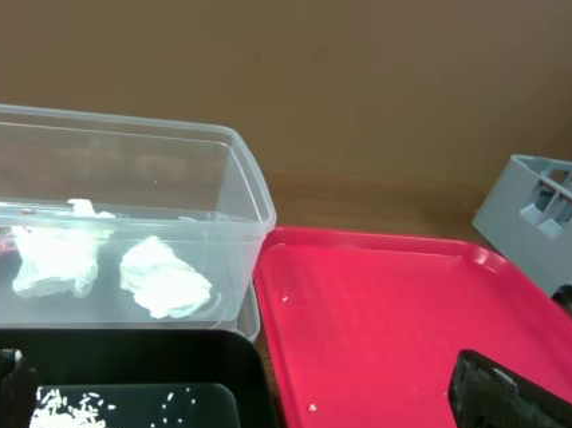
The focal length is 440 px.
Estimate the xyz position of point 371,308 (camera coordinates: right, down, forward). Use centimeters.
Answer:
(7.6, 8.5, 39.7)

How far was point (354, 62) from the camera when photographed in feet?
1.97

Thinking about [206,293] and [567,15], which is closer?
[206,293]

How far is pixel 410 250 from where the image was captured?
50.1 cm

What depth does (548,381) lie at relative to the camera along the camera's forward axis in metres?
0.37

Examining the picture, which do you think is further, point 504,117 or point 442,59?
point 504,117

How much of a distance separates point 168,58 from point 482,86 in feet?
1.49

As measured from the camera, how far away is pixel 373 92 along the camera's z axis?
2.059 ft

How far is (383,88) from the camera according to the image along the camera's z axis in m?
0.63

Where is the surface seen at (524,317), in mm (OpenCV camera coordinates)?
(229, 100, 440)

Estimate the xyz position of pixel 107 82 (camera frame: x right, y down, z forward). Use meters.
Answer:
(-0.226, -0.167, 0.532)

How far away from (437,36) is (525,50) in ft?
0.47

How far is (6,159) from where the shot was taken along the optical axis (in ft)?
1.25

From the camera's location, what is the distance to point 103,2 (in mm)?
487

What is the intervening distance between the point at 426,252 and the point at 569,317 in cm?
14.2

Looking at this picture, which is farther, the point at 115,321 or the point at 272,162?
the point at 272,162

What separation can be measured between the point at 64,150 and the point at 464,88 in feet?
1.81

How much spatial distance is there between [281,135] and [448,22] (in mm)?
266

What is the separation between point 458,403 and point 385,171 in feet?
2.05

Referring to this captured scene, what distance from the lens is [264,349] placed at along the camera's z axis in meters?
0.33

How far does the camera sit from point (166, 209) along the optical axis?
0.45m

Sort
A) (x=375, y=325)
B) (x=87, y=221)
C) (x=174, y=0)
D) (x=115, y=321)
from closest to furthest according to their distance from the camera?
1. (x=87, y=221)
2. (x=115, y=321)
3. (x=375, y=325)
4. (x=174, y=0)

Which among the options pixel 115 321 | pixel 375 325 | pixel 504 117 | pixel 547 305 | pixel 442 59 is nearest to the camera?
pixel 115 321
